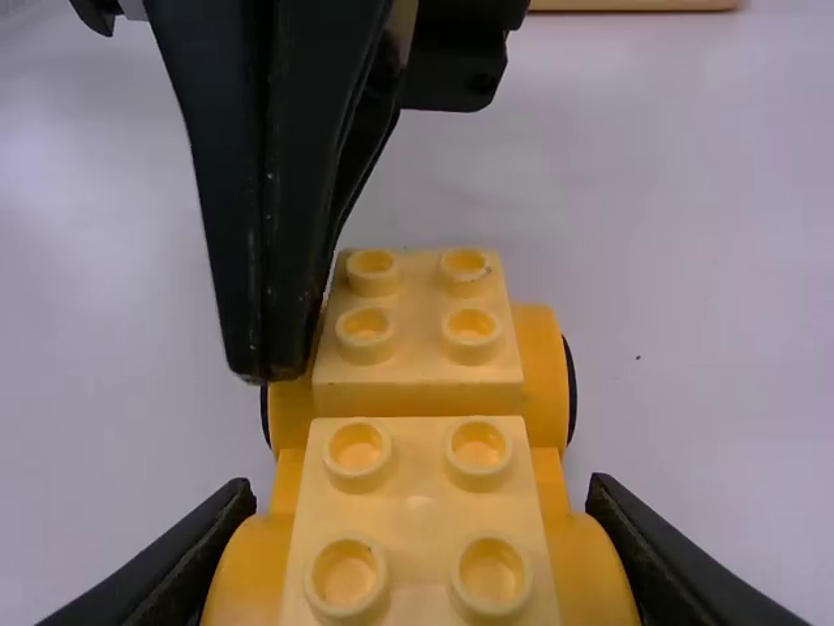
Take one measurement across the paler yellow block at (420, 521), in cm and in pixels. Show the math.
True size ≈ 3.2 cm
Edge pixels: (295, 521), (541, 521)
Size in pixels = 541 − 295 = 246 px
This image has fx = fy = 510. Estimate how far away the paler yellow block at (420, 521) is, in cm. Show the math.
Distance = focal length × true size ÷ size in pixels = 510 × 3.2 ÷ 246 = 6.6 cm
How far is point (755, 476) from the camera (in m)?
0.114
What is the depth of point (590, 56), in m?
0.299
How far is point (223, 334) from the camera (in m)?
0.074
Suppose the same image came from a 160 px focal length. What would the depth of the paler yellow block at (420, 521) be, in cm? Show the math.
Distance = focal length × true size ÷ size in pixels = 160 × 3.2 ÷ 246 = 2.1 cm
